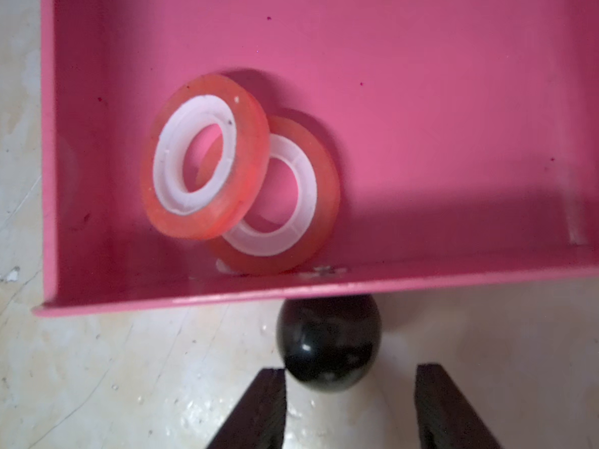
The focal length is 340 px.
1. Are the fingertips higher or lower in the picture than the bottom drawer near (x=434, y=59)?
The fingertips are lower in the picture.
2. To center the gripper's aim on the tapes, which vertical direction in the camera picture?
Should be up.
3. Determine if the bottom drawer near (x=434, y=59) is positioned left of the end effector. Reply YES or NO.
NO
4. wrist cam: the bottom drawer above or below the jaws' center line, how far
Around 76 mm up, I think.
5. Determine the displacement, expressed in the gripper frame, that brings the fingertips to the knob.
Move 5 mm to the left, 16 mm up and 2 mm forward.
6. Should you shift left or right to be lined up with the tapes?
Left.
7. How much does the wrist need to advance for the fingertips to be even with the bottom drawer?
60 mm in the pointing direction.
